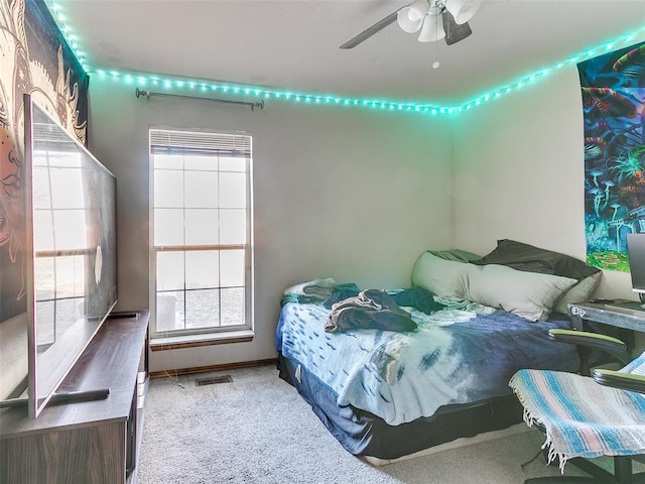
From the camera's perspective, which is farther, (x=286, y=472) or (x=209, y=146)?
(x=209, y=146)

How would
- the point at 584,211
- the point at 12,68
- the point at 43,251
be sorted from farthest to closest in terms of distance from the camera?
the point at 584,211, the point at 12,68, the point at 43,251

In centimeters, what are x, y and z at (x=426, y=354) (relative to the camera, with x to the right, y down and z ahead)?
(56, 61, 203)

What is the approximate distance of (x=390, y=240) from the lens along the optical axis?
387cm

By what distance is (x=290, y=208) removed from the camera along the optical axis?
350 centimetres

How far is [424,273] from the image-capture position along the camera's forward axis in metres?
3.71

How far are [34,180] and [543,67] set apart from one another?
3.38m

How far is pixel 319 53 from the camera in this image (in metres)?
2.66

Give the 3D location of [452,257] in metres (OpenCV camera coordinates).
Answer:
(1.28, 0.15, 3.71)

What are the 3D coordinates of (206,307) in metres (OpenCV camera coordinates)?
(-1.06, 0.59, 3.42)

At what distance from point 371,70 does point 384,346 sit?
83.4 inches

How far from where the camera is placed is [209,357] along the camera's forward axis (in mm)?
3301

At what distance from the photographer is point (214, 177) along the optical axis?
3410mm

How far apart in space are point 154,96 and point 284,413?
2.69 metres

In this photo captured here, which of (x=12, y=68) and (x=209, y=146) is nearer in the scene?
(x=12, y=68)

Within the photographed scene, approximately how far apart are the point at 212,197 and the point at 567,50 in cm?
300

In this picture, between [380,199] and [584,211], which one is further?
[380,199]

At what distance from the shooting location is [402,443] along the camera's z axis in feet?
6.58

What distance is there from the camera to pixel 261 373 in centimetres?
325

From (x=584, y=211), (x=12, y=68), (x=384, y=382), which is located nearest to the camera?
(x=12, y=68)

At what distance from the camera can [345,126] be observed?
3.68m

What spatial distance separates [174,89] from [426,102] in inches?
93.5

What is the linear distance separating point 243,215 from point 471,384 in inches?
92.5
